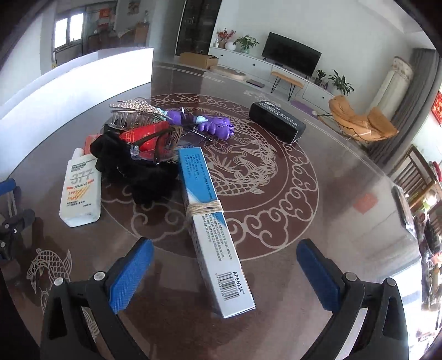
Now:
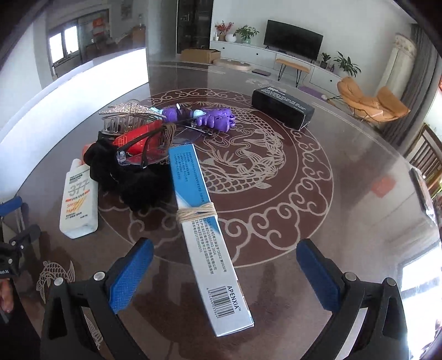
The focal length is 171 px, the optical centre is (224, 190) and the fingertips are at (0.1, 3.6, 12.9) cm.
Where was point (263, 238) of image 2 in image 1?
[256, 237]
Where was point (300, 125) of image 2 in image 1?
[292, 139]
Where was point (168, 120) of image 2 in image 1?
[173, 122]
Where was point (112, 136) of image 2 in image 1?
[118, 131]
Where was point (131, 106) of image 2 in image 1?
[140, 104]
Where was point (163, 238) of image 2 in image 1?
[166, 231]
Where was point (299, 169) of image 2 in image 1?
[289, 179]
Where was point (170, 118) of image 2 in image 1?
[174, 121]
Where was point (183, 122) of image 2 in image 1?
[187, 126]
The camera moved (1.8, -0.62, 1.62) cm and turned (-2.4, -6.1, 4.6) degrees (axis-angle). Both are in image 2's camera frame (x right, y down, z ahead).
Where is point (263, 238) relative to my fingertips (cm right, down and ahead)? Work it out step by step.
Match in image 1: (256, 237)
Lens distortion: small
Without the rotation = (256, 237) rotated by (2.4, 6.1, -4.6) degrees = (278, 227)
Parallax in x = 278 − 263 = 15 px
Pixels from centre = 278 − 224 = 54 px
Depth = (focal length × move right − pixels from centre × move ahead) / parallax = (171 × 1.8 − 54 × 1.62) / 15 = (307.8 − 87.48) / 15 = 220.32 / 15 = 14.7 cm
Right of the camera ≈ 3.6 cm
Down from the camera ≈ 4.4 cm
From the fingertips = (right, down, depth) − fingertips = (3.6, 4.4, 14.7) − (0.1, 3.6, 12.9) = (3.5, 0.8, 1.8) cm
Between the fingers? no
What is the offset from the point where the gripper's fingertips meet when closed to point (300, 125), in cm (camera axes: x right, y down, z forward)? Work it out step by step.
Match in image 1: (292, 139)
Lens distortion: too large to triangulate
Estimated depth ≈ 23.9 cm
Right of the camera ≈ 12.3 cm
Down from the camera ≈ -10.4 cm
From the fingertips = (right, down, depth) − fingertips = (12.3, -10.4, 23.9) − (0.1, 3.6, 12.9) = (12.2, -14.0, 11.0) cm
Between the fingers? no
